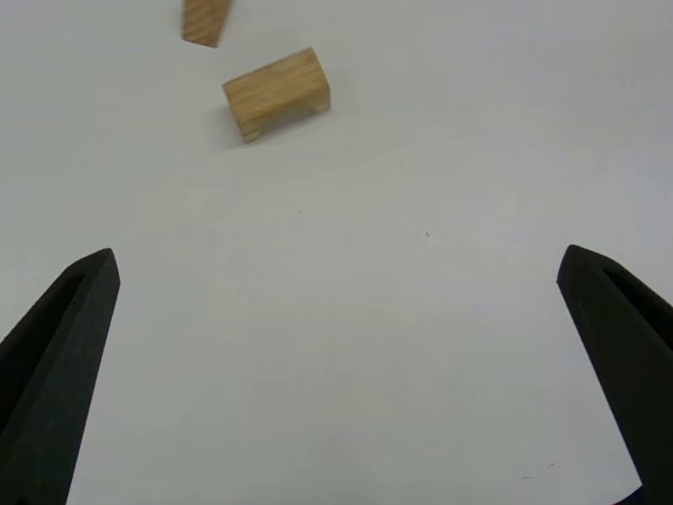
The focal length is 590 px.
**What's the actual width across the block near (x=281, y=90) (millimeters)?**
33 mm.

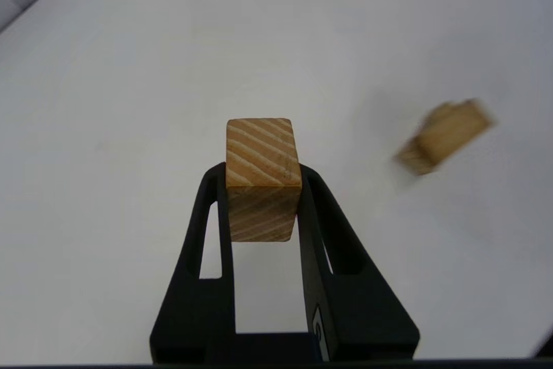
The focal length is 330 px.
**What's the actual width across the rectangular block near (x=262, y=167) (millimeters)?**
26 mm.

